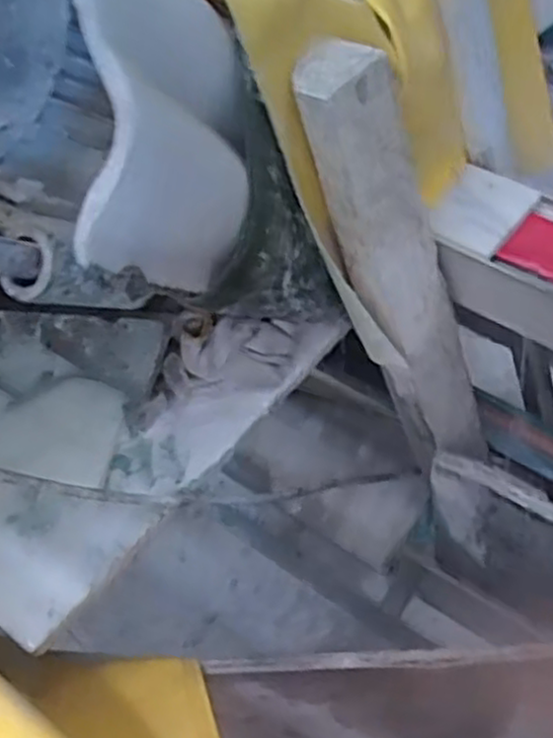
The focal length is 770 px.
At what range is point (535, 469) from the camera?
86.8 centimetres

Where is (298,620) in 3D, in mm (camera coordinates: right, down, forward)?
(39, 439, 1302)

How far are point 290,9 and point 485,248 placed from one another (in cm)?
25.6

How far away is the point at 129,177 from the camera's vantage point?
41.8 cm

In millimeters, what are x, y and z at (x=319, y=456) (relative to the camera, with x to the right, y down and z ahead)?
(85, 174, 1488)

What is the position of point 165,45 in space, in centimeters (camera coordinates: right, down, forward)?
(-6.6, -19.4, 48.8)

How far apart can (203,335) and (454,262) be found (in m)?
0.233

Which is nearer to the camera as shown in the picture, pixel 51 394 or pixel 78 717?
pixel 78 717

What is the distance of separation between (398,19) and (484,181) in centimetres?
17.5

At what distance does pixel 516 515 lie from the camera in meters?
0.729

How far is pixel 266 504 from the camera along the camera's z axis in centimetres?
122.9

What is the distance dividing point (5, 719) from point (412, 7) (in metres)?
0.589

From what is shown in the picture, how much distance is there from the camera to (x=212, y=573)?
141.0 centimetres

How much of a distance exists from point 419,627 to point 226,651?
32.0 cm

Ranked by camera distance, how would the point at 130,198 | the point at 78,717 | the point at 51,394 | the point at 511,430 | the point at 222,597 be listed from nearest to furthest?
the point at 130,198 < the point at 78,717 < the point at 51,394 < the point at 511,430 < the point at 222,597

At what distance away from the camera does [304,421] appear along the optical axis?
151.3 cm

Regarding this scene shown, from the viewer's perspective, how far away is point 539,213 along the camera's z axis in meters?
0.710

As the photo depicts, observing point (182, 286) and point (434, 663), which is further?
point (434, 663)

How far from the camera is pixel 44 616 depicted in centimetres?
57.0

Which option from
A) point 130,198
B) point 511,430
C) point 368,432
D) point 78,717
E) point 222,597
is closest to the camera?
point 130,198

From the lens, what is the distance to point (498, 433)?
3.000ft

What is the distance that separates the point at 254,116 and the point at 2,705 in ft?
1.352

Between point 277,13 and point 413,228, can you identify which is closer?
point 277,13
